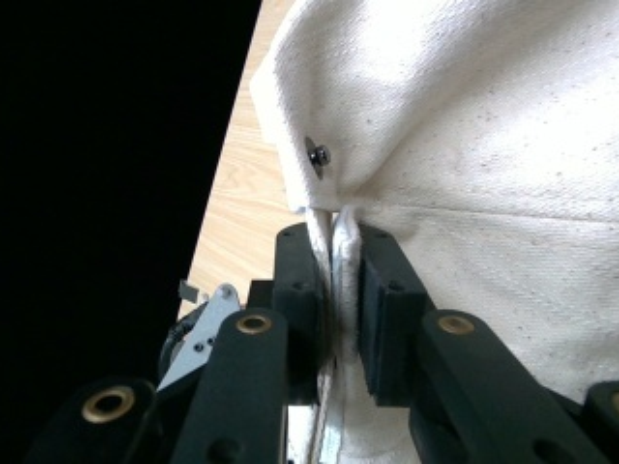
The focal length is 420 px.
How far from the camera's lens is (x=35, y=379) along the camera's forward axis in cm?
110.1

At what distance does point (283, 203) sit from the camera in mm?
497

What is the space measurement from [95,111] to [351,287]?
1015 mm

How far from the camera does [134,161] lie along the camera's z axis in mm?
1021

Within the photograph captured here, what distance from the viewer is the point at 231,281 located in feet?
1.802

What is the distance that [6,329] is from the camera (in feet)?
3.284

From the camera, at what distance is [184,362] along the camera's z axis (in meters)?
0.202

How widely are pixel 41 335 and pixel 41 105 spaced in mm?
584

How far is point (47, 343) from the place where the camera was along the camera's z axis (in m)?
1.077

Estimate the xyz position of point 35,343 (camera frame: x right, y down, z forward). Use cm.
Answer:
(-70.8, 28.8, 105.8)

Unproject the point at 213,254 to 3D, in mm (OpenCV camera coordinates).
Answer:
(-133, 31, 579)

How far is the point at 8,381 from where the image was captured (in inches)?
41.62

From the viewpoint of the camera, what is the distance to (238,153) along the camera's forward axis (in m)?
0.565

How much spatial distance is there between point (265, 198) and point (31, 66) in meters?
0.665

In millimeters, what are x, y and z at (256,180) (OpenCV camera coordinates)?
(-68, -65, 533)
